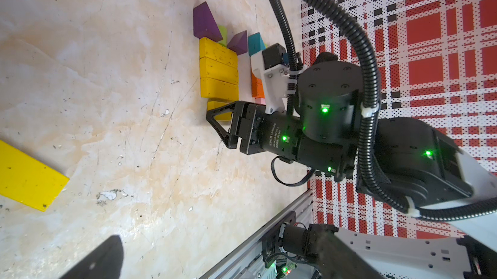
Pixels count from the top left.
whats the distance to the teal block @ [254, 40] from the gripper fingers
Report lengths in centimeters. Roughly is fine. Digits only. 42
